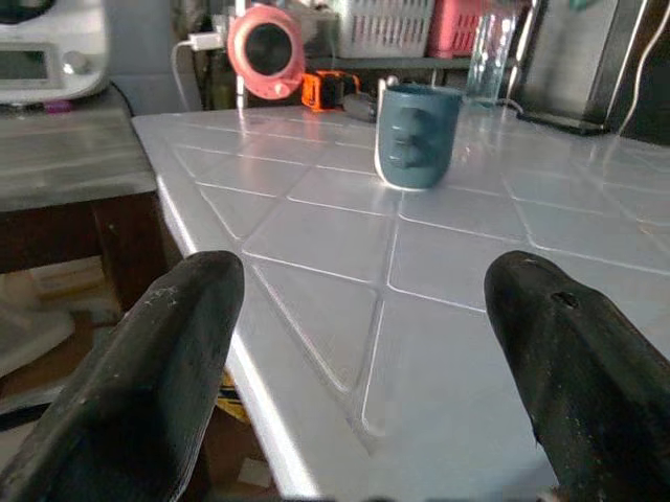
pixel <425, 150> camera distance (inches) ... 15.0
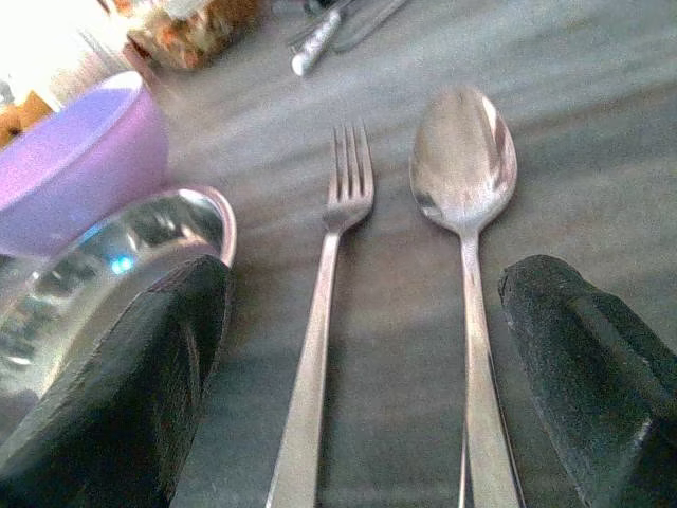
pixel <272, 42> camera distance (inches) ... 14.2
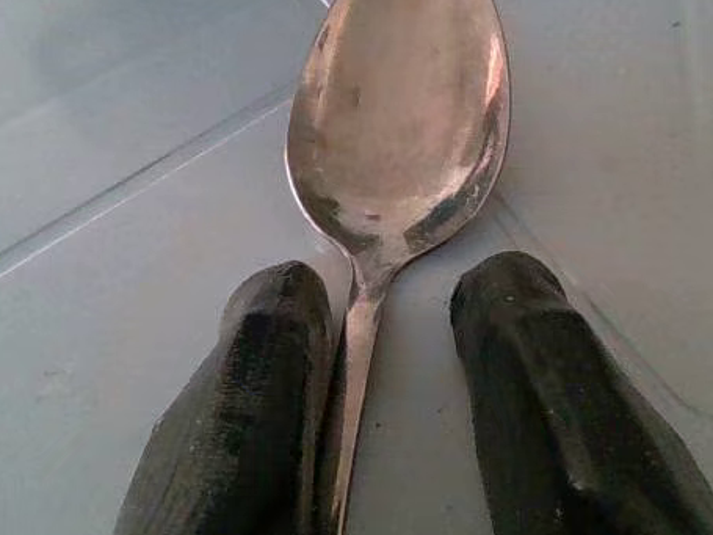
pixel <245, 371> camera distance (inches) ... 2.7
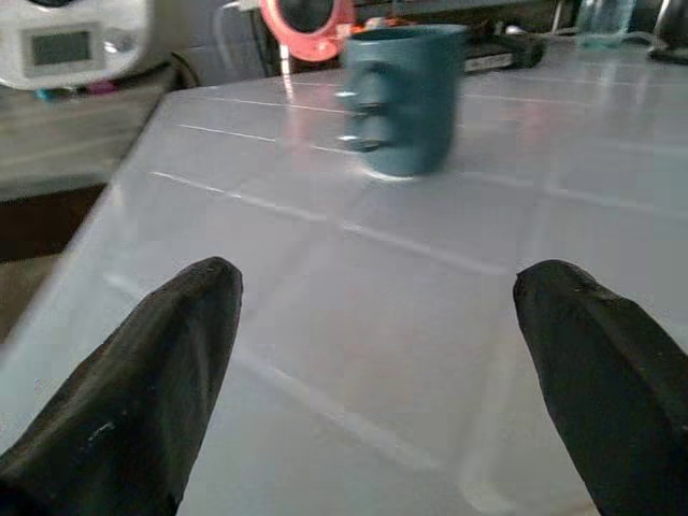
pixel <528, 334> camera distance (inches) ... 3.8
